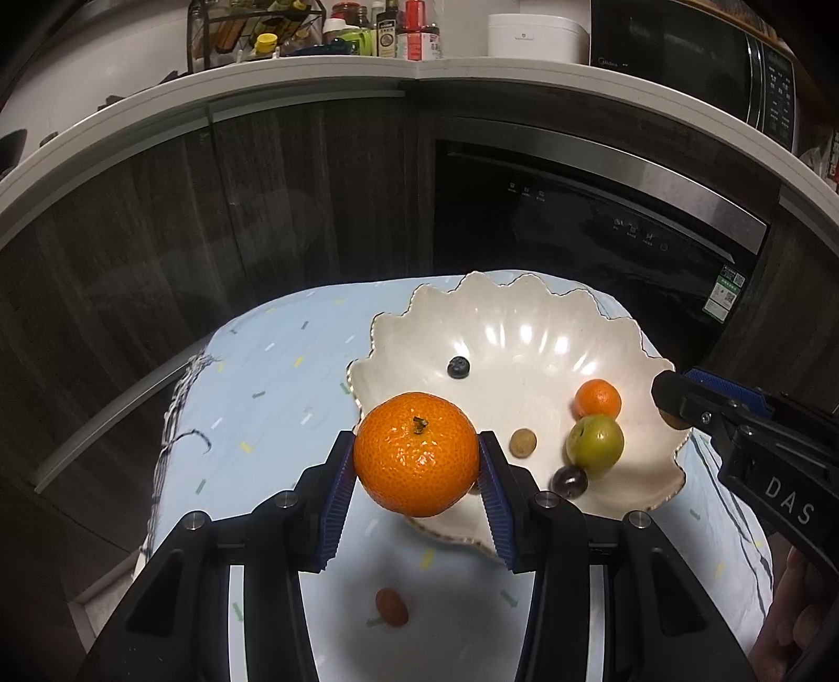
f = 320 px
**Of the black dishwasher and the blueberry seen at (569, 481), which lies nearer to the camera?**
The blueberry

**1.9 centimetres wide hole, the dimpled orange seen at (415, 450) pass or not**
Nope

**need distance the dimpled orange seen at (415, 450) to the blueberry seen at (569, 481)
Roughly is fine.**
17 centimetres

